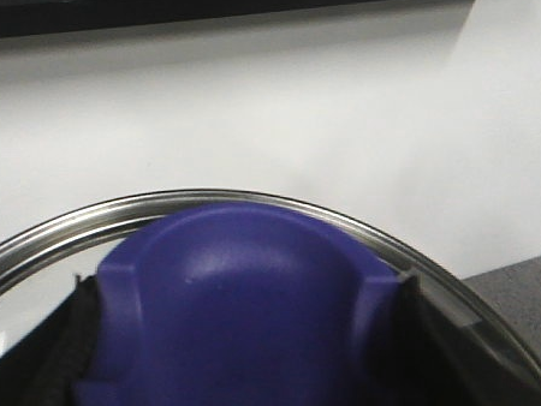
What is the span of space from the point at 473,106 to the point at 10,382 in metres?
0.477

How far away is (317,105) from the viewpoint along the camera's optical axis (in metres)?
0.437

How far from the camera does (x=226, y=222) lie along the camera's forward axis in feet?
0.391

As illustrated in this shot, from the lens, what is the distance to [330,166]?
0.470m

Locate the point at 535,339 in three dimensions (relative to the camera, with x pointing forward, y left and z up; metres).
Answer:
(0.540, -0.230, -0.117)

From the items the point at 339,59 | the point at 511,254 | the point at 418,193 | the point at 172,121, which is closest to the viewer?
the point at 172,121

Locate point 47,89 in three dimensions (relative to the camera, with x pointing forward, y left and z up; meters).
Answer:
(0.349, 0.134, 0.068)

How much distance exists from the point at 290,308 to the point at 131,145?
29.7cm

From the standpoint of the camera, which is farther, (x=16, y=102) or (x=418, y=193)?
(x=418, y=193)

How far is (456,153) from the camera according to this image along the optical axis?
1.707 ft

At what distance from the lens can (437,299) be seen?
10.6 centimetres

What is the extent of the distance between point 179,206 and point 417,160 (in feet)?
1.159

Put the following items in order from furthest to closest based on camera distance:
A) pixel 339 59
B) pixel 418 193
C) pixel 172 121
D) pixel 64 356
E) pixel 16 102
pixel 418 193, pixel 339 59, pixel 172 121, pixel 16 102, pixel 64 356

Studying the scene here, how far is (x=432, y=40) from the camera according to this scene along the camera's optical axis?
0.451 meters

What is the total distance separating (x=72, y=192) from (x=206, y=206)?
0.959 feet

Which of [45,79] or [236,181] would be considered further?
[236,181]

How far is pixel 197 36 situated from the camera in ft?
1.223

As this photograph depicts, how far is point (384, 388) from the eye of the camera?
0.105 m

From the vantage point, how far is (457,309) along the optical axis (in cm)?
10.1

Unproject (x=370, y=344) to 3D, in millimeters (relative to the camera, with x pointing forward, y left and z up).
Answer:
(109, -18, -25)

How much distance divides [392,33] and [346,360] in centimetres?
36.8
